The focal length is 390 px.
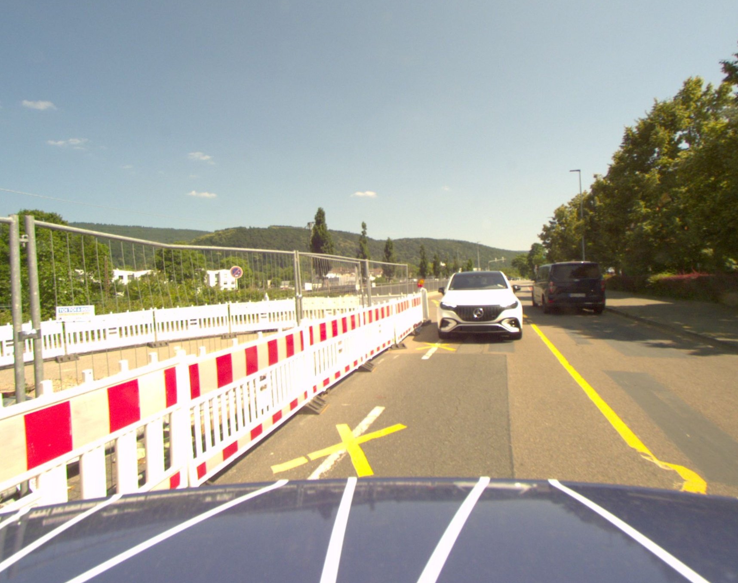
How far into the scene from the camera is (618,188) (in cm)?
2280

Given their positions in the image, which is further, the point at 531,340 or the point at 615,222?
the point at 615,222

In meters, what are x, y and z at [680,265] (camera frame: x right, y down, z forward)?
(17.06, -1.47, 22.32)

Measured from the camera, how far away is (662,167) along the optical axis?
21.4 metres

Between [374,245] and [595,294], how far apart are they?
1916 centimetres

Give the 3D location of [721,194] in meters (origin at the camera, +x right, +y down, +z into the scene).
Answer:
(11.34, -3.14, 13.10)

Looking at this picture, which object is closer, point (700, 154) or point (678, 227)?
point (700, 154)

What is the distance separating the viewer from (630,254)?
23.2 metres

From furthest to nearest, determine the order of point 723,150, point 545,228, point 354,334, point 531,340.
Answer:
point 545,228
point 723,150
point 531,340
point 354,334

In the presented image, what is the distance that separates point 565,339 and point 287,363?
7.95m

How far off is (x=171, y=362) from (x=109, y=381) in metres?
1.56

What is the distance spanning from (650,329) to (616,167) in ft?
54.7

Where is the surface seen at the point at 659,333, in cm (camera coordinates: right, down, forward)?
(758, 110, 1062)

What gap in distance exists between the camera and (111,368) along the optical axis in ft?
29.3

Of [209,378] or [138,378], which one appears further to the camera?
[138,378]

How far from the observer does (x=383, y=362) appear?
7.97 m

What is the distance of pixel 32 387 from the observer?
759 cm

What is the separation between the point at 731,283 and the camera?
42.7 feet

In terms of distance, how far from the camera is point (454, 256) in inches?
2750

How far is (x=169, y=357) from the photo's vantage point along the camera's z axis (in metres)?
9.90

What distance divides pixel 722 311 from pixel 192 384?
1592cm

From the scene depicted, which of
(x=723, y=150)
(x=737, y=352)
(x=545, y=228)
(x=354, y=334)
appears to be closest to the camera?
(x=354, y=334)

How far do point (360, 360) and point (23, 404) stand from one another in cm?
496
